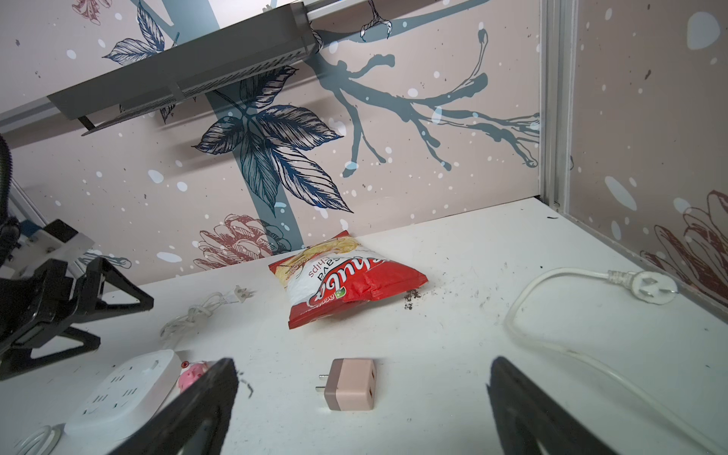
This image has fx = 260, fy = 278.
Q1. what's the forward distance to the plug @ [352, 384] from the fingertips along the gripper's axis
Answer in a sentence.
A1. Depth-wise, along the approach, the plug @ [352, 384] lies in front of the fingers by 9.8 cm.

